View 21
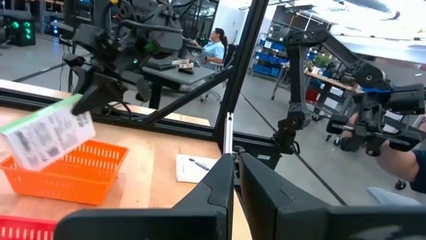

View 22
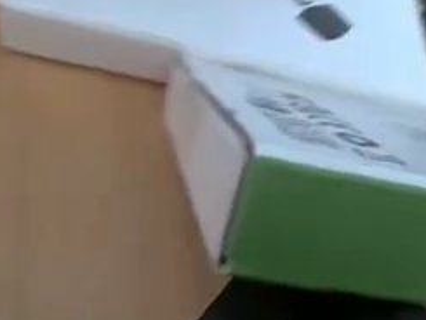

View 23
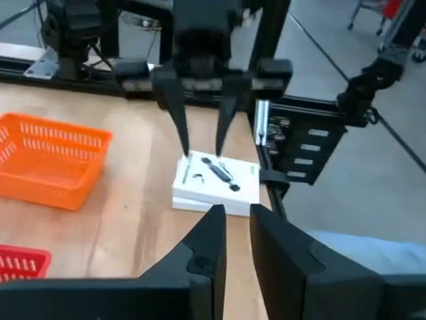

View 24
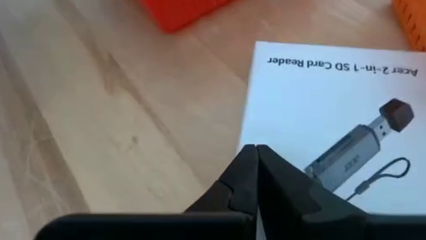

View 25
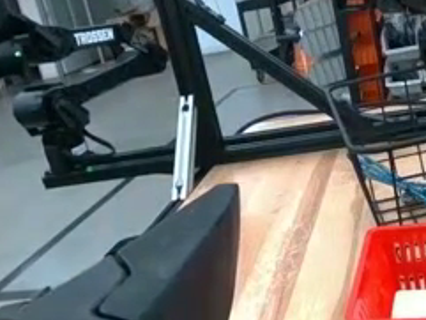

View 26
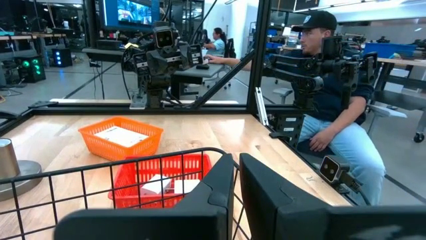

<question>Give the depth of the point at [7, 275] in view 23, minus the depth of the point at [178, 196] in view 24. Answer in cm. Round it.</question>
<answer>15 cm</answer>
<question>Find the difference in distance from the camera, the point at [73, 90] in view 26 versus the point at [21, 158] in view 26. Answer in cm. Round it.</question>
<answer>324 cm</answer>
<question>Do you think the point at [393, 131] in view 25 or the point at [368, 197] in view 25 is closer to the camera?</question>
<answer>the point at [368, 197] in view 25</answer>
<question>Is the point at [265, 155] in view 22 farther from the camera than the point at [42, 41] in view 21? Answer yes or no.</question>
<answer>no</answer>
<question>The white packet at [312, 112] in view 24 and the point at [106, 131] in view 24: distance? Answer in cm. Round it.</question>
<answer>10 cm</answer>
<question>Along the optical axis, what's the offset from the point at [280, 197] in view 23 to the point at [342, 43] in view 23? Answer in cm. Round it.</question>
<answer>358 cm</answer>
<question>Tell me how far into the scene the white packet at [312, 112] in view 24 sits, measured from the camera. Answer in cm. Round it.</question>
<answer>12 cm</answer>
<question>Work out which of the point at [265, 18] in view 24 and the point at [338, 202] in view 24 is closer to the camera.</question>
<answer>the point at [338, 202] in view 24</answer>
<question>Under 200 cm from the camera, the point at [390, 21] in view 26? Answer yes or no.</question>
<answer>no</answer>
